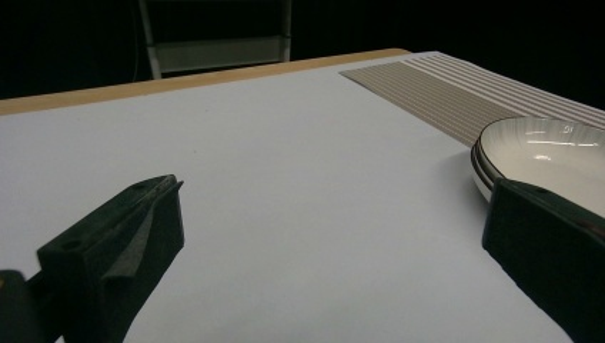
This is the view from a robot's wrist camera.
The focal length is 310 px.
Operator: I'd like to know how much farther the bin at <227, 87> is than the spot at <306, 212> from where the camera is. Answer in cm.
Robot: The camera can't see the bin from here.
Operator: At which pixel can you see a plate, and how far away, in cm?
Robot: <548, 153>, 32.4 cm
